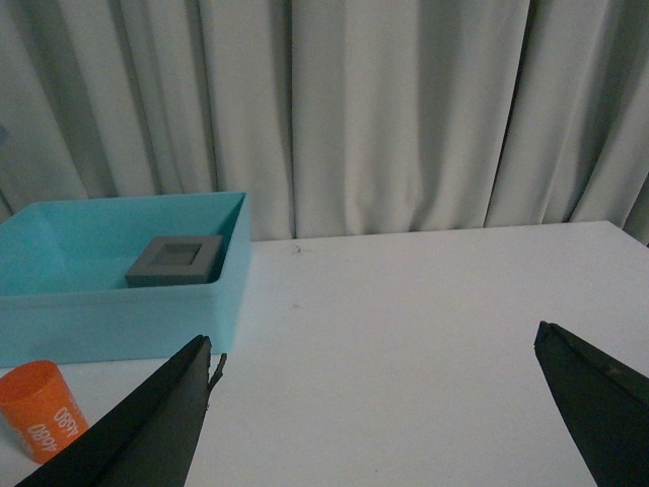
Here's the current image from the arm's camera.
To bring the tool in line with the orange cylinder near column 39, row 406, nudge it left.
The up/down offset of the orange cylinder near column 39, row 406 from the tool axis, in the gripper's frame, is 20 centimetres down.
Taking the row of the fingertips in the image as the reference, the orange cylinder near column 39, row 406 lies below it.
